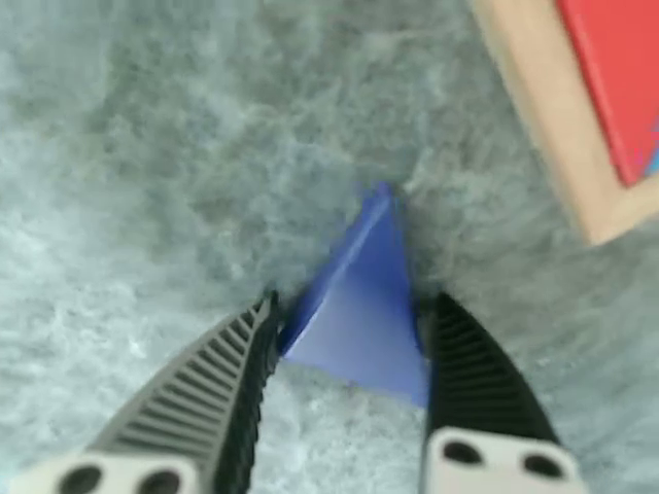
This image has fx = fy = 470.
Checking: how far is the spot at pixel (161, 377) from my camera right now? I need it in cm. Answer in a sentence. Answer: The camera sees the spot at pixel (161, 377) at a depth of 9.1 cm.
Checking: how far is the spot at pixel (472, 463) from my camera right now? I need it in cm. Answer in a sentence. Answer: The range from the camera to the spot at pixel (472, 463) is 7.3 cm.
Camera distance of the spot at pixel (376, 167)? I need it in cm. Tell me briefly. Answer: The spot at pixel (376, 167) sits 9.1 cm from the camera.
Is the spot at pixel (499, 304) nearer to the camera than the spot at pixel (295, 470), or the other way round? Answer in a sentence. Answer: Of the spot at pixel (295, 470) and the spot at pixel (499, 304), the lower depth value goes to the spot at pixel (499, 304).
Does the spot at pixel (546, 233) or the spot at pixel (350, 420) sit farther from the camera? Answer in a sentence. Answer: Ranking the spot at pixel (546, 233) and the spot at pixel (350, 420) by depth, the farther comes out as the spot at pixel (350, 420).
